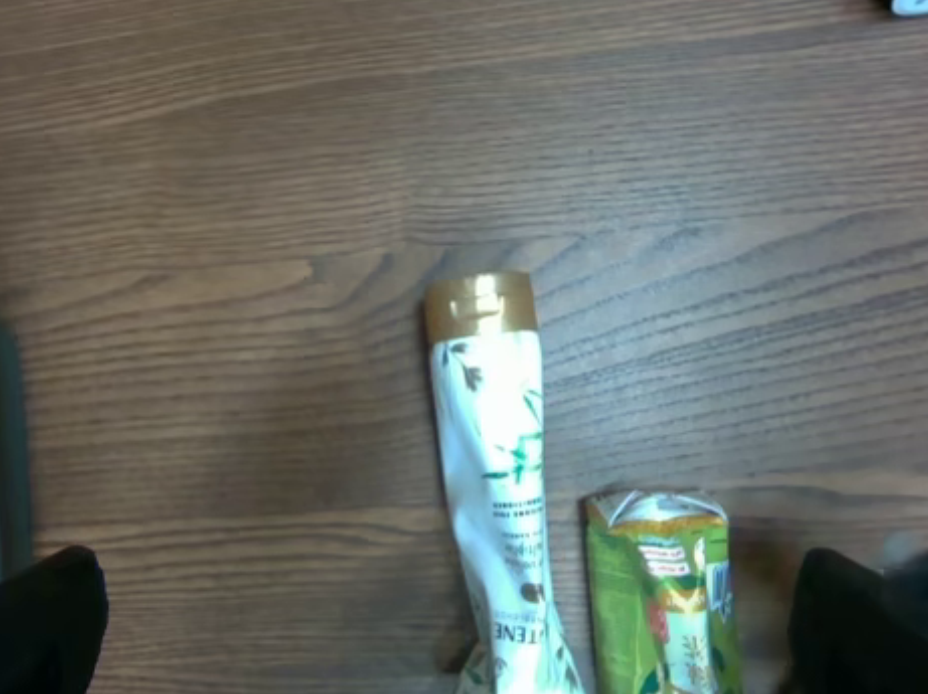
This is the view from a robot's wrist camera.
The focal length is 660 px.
Prompt: Does the end effector need a leftward or rightward shift to align with the tube located at [498, 491]?
Response: right

Prompt: Estimate the gripper-frame move that brings the fingertips to the packet located at [657, 606]. In cm, please.
Response: right: 9.0, down: 13.5 and forward: 12.1

Prompt: How far is the tube located at [498, 491] beyond where the jaws currently end, along the gripper axis? In cm, please. Number only.
Response: 13.9

